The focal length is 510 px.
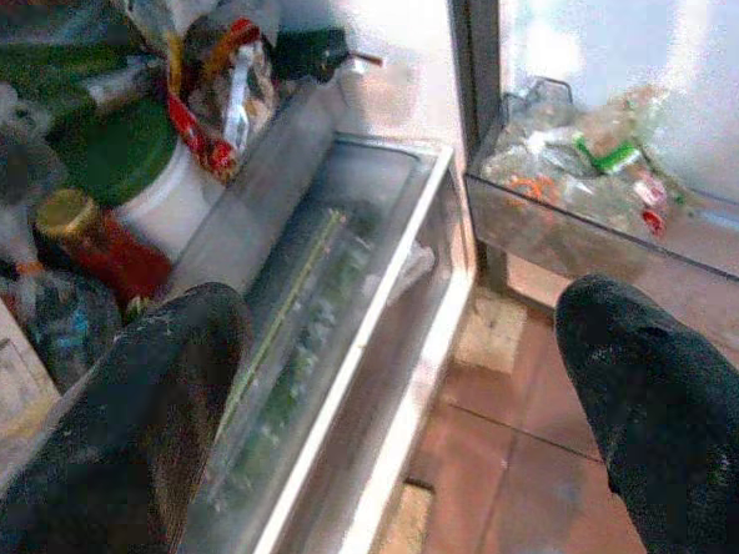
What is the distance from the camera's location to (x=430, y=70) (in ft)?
1.493

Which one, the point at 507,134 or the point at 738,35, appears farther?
the point at 507,134

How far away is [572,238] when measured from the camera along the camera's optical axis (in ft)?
1.233

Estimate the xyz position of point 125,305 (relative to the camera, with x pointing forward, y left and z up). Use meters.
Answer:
(0.390, 0.187, -0.021)

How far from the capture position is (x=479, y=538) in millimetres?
710

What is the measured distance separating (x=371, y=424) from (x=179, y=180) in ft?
1.215

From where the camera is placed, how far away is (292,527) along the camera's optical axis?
0.436m

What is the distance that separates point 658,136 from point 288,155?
319 millimetres

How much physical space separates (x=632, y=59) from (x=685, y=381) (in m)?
0.350

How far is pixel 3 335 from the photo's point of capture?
301 mm

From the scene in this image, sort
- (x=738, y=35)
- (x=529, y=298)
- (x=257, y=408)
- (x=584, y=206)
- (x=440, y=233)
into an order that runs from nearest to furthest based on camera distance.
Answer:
1. (x=738, y=35)
2. (x=584, y=206)
3. (x=257, y=408)
4. (x=440, y=233)
5. (x=529, y=298)

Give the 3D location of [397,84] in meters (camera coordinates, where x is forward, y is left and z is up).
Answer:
(0.487, -0.027, 0.183)

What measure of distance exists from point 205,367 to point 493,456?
0.752m

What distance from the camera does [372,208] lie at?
21.53 inches

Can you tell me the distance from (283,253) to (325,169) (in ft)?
0.375

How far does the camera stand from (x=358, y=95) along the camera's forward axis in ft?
1.709

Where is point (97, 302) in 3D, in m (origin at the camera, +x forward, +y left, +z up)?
(0.362, 0.193, -0.018)

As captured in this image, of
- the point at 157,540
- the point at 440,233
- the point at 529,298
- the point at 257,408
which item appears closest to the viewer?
the point at 157,540

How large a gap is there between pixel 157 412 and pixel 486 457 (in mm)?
764

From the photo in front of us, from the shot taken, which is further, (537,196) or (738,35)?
(537,196)

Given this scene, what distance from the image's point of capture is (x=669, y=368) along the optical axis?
67 millimetres

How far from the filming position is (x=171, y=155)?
0.397 meters

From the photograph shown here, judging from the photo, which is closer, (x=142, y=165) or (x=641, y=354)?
(x=641, y=354)
